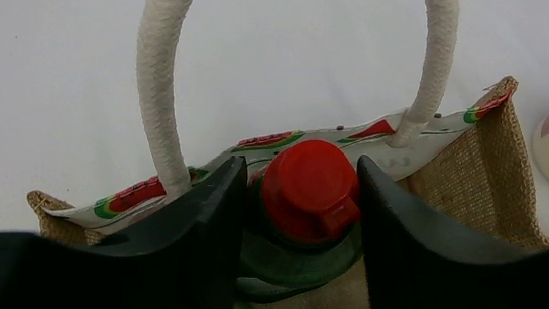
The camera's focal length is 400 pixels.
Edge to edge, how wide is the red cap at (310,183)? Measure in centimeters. About 2.8 cm
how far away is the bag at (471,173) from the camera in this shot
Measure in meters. About 0.204 m
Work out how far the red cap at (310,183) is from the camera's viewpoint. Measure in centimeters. About 10.9 cm
